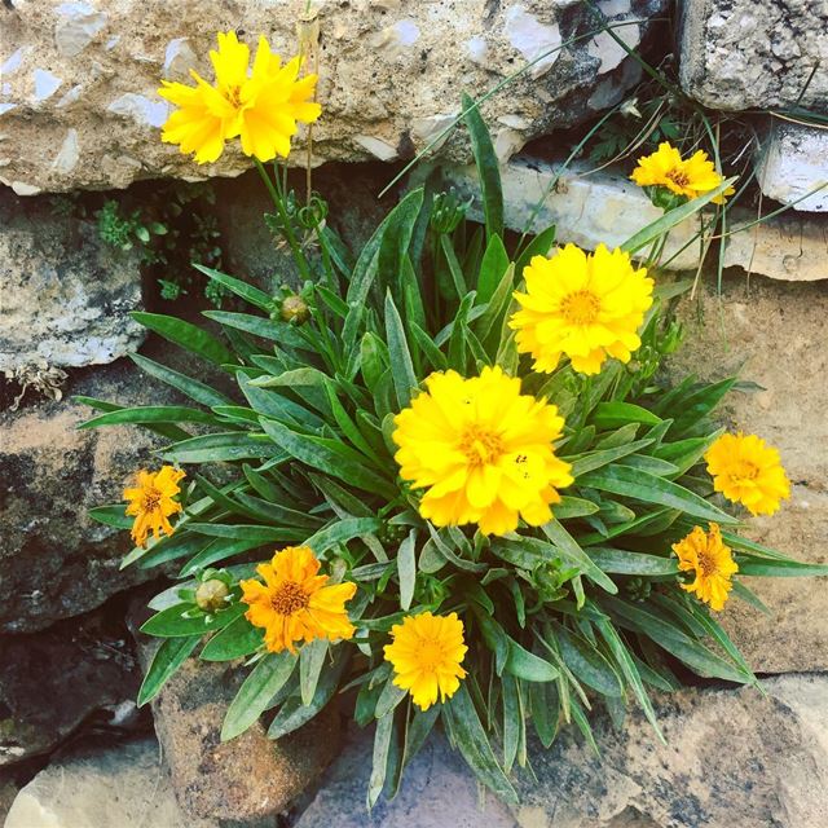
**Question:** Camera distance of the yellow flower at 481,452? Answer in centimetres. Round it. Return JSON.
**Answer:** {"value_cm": 39}

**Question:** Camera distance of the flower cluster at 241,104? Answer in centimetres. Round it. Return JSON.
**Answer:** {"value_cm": 41}

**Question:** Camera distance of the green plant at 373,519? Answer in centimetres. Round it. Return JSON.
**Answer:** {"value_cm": 49}

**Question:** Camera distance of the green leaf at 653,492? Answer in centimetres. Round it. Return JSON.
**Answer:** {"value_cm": 48}

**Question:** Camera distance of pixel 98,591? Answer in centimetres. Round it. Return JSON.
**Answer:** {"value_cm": 57}

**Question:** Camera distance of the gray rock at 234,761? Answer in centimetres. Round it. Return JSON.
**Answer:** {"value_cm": 53}

